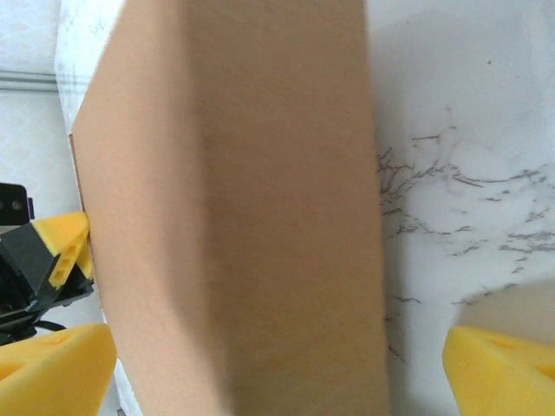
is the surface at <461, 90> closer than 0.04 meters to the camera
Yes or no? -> no
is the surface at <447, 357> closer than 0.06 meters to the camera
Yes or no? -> no
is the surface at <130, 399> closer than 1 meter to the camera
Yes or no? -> yes
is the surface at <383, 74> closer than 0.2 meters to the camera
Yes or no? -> yes
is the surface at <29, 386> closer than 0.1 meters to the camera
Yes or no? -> yes
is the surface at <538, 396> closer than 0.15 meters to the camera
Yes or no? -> yes
